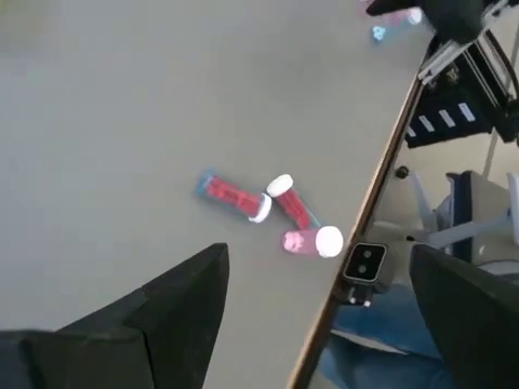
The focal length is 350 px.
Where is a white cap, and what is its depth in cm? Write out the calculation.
Pixel: (328, 238)
Endpoints: (329, 226), (329, 256)
Size in the image = 256 − 226 = 30 px
Actual size ≈ 2.6 cm
Distance = focal length × actual size / size in the image = 350 × 2.6 / 30 = 30.3 cm
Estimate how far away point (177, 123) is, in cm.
29.3
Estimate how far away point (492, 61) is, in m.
0.628
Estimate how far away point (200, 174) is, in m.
0.301
